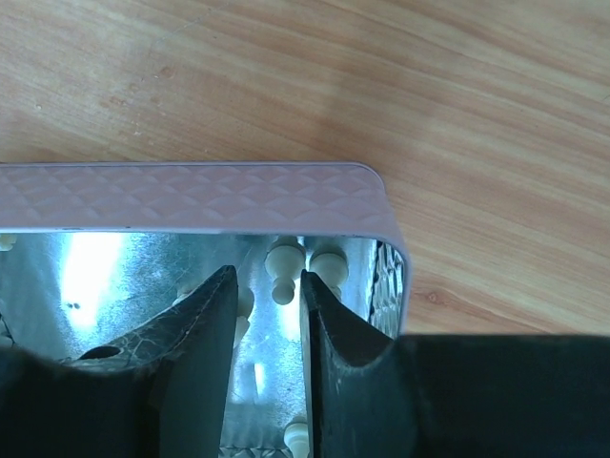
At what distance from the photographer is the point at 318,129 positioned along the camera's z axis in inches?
5.66

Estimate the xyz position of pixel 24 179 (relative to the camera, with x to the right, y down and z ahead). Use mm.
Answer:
(-97, -17, 135)

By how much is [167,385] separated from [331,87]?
0.108 m

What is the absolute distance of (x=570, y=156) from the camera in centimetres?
15.0

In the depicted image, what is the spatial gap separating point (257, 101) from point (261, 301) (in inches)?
3.36

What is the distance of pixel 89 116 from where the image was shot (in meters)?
0.141

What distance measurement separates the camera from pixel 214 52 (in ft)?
0.429

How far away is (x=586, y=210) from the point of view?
0.160 meters

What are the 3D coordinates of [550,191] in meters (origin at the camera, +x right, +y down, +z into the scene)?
(0.091, -0.014, 0.156)

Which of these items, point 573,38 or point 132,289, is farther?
point 132,289

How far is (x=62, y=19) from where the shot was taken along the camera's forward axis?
4.91 inches

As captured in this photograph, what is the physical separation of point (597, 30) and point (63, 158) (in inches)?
7.27

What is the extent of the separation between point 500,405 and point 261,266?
14.2cm

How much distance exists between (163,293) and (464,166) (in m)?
0.133

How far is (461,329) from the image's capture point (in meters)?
0.192

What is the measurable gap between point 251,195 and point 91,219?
0.045 meters

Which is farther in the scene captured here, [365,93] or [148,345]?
[365,93]

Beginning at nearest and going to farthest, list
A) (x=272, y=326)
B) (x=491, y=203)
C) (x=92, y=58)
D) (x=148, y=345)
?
(x=148, y=345)
(x=92, y=58)
(x=491, y=203)
(x=272, y=326)

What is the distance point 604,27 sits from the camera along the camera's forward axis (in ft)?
0.422

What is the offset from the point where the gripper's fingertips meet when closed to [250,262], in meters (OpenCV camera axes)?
(-0.009, -0.003, 0.020)

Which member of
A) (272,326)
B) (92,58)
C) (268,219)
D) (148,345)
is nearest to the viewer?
(148,345)

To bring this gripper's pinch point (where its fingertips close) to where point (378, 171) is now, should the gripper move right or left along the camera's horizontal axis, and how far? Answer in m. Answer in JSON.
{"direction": "right", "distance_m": 0.041}

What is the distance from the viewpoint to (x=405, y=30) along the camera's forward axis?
5.05 inches

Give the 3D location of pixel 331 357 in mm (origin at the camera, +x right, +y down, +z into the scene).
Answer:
(4, 22, 72)

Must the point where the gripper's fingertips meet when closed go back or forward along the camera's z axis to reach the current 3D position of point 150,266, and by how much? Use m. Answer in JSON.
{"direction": "forward", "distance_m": 0.021}

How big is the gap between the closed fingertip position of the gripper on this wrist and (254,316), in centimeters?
4.2
